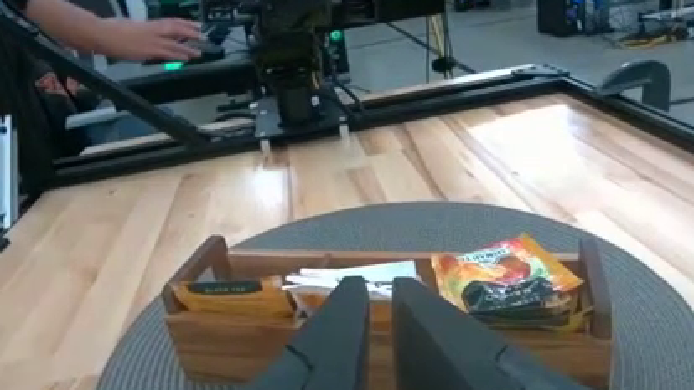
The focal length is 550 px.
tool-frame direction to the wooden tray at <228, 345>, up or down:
Down
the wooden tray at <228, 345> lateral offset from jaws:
Left 7.1 cm
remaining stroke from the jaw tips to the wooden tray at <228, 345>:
17.2 cm
